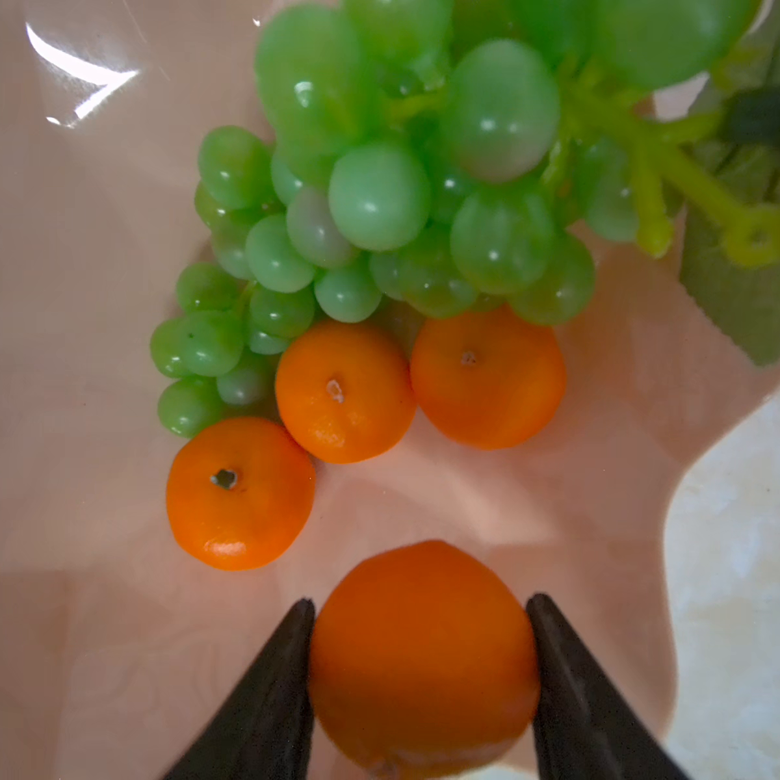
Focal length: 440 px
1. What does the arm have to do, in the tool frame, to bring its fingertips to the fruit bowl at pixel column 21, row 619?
left: 4.4 inches, down: 0.9 inches and forward: 0.7 inches
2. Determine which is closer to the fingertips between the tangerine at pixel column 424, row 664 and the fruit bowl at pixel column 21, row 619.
tangerine
